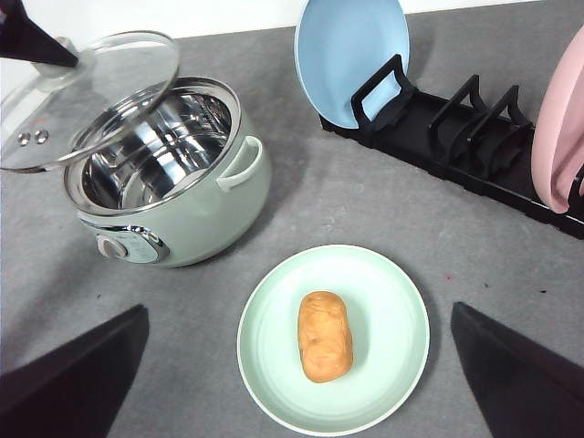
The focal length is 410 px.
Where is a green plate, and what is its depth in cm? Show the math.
Position in the image: (388, 314)
Edge pixels: (236, 340), (429, 340)
Size in the image = 429 - 236 = 193 px
True size ~ 19.8 cm
Distance = focal length * true size / size in the image = 410 * 19.8 / 193 = 42.1 cm
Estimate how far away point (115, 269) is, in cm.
58.6
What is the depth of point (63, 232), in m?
0.663
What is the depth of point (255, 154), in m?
0.496
